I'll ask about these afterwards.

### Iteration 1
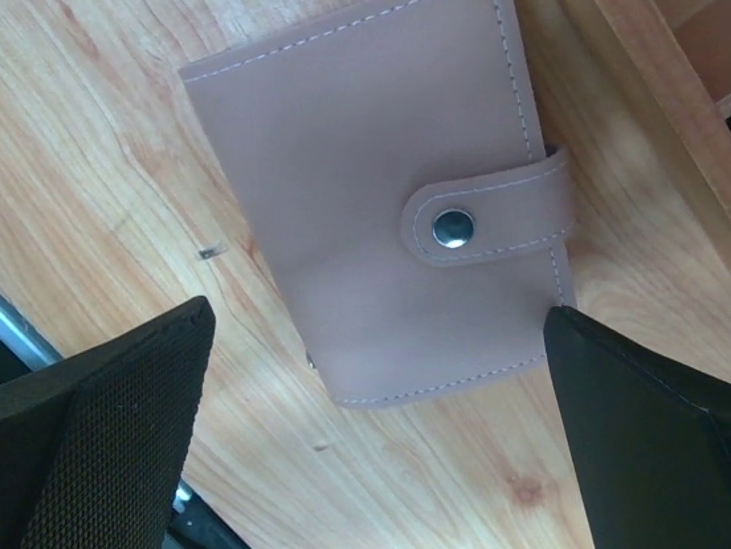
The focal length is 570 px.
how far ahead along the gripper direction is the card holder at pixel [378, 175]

Around 0.6in forward.


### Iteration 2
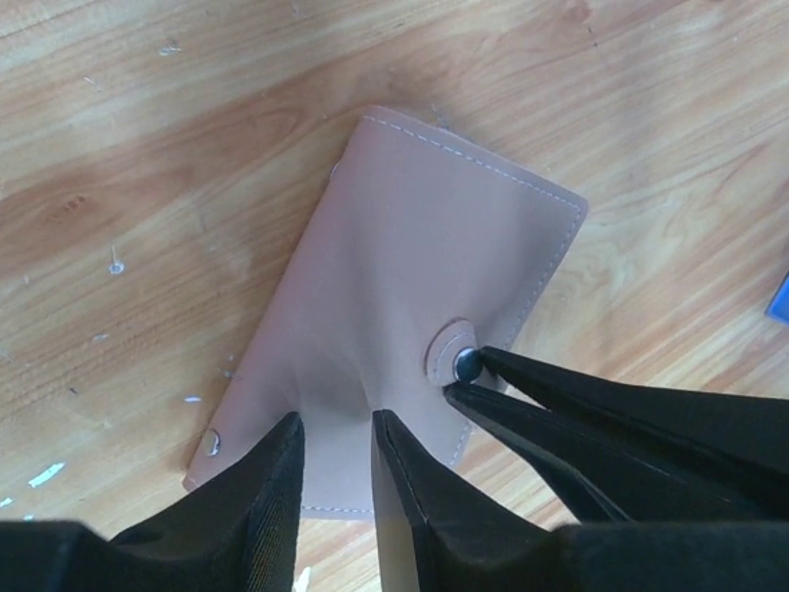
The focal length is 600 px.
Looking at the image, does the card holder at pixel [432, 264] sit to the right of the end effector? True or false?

true


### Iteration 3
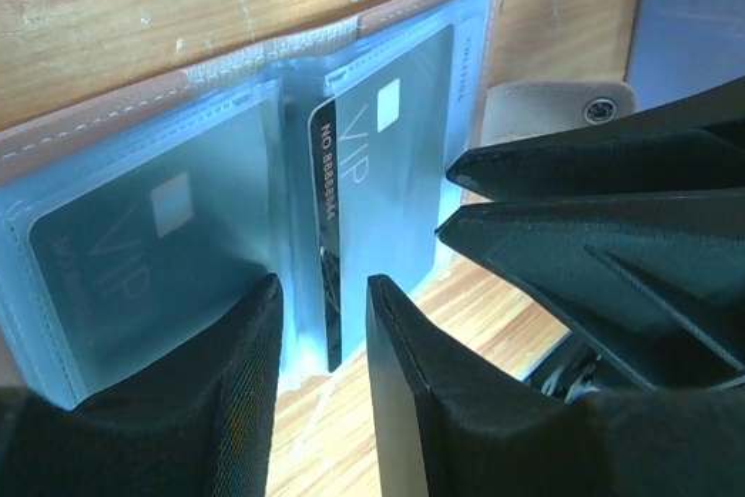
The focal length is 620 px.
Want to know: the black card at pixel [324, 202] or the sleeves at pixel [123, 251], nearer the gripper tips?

The black card — that one's closer.


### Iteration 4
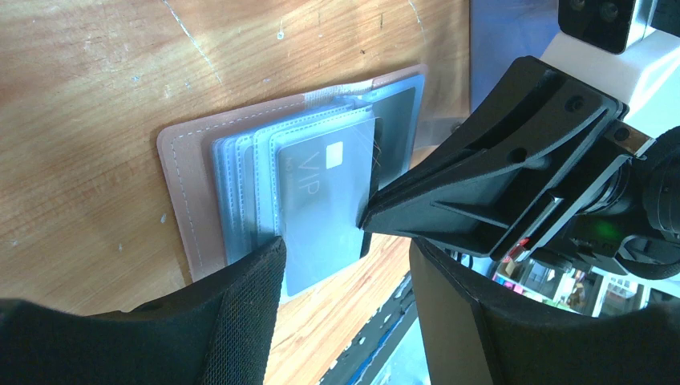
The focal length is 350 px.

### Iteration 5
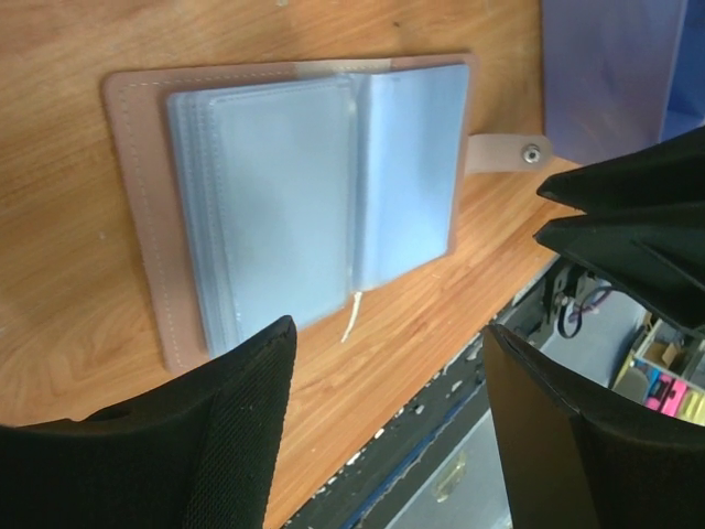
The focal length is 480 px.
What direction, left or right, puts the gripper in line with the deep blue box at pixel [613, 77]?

right


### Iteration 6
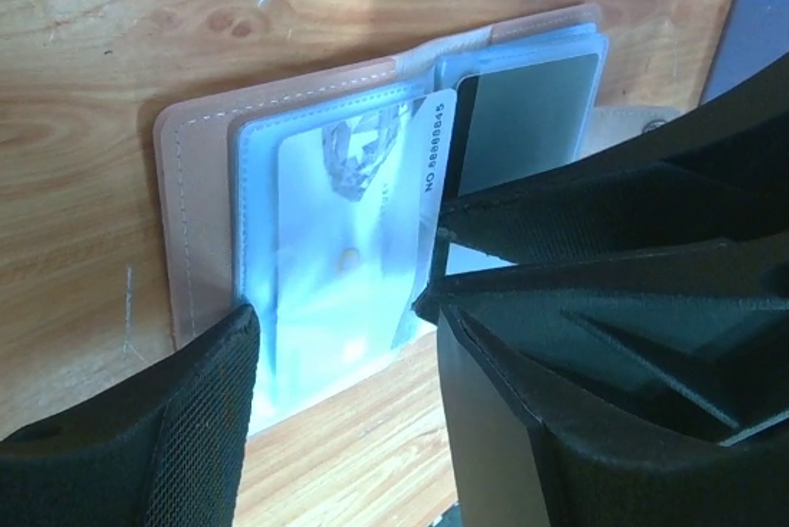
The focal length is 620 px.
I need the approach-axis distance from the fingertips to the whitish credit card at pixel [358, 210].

About 0.9in, forward only.

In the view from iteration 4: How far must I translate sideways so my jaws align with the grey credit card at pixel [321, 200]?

0.4in left, more or less.

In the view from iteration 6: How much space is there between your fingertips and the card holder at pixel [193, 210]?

About 1.7in straight-line.

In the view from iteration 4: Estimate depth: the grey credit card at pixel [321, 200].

6.2in or so.

